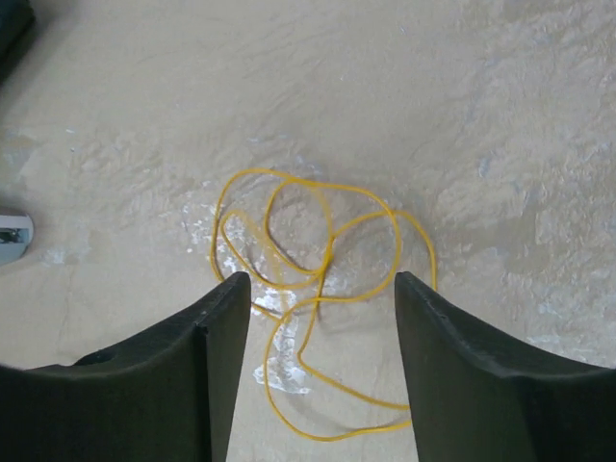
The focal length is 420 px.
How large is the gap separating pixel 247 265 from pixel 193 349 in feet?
0.506

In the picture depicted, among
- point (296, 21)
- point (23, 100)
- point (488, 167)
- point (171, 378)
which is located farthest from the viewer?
point (23, 100)

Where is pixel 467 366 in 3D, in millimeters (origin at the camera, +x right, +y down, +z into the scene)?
(28, 24, 71)

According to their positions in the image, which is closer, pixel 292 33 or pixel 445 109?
pixel 445 109

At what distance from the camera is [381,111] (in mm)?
223

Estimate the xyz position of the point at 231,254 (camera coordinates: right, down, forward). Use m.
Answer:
(-0.044, 0.014, 0.244)

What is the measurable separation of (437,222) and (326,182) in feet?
0.206

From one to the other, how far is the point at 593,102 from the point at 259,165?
0.173 meters

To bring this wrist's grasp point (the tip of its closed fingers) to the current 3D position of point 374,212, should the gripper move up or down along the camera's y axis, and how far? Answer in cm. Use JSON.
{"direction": "up", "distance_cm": 2.8}

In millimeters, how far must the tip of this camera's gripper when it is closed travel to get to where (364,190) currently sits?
87

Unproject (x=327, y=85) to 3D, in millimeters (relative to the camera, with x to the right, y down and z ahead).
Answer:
(11, -81, 232)

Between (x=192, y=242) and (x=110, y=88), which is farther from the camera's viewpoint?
(x=110, y=88)

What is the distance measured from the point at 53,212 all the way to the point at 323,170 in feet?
0.613

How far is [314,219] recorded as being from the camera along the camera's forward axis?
231 millimetres

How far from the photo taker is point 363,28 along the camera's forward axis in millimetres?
228

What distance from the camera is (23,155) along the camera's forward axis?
29.4 centimetres

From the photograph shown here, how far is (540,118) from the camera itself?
7.84 inches

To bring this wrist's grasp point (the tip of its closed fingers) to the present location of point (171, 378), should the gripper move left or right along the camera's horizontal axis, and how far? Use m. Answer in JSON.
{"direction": "left", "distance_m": 0.029}

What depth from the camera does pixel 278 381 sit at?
0.233m

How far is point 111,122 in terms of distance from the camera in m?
0.273

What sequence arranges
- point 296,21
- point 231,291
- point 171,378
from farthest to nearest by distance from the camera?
point 296,21 > point 231,291 > point 171,378

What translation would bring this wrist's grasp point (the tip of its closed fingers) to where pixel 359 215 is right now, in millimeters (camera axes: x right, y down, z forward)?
(23, -26, 74)

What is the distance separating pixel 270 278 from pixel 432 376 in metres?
0.149

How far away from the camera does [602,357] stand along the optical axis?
0.186m

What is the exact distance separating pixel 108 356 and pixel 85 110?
0.826 ft

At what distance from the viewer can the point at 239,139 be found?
0.808ft

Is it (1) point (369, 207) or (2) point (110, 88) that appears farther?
(2) point (110, 88)
